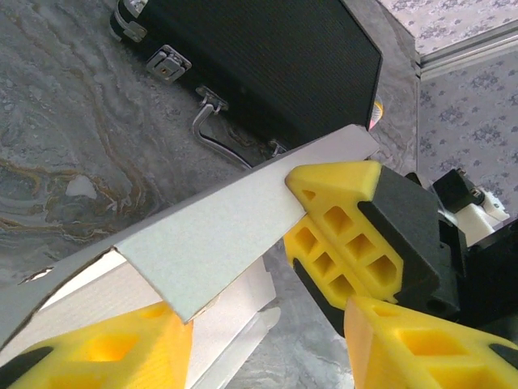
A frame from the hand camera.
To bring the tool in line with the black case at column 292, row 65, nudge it right.
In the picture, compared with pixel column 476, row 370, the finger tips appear higher.
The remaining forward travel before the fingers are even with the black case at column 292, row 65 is 28 cm.
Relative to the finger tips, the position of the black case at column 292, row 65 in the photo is higher.
